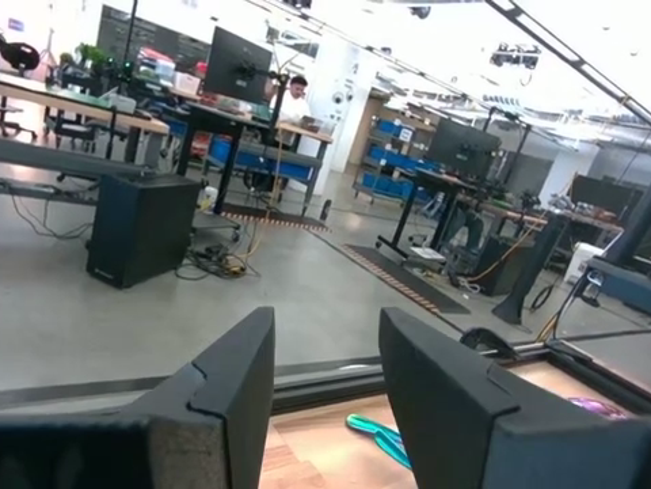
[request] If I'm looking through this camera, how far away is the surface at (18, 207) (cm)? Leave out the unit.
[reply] 283
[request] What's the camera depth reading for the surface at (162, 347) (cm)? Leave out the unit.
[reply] 190
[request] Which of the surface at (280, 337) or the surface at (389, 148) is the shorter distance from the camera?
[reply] surface at (280, 337)
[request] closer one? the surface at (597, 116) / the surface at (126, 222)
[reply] surface at (126, 222)
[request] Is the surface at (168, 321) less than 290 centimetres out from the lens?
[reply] yep
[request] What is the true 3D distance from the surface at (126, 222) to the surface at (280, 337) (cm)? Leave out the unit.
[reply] 98
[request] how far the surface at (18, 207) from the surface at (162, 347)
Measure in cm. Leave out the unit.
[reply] 181
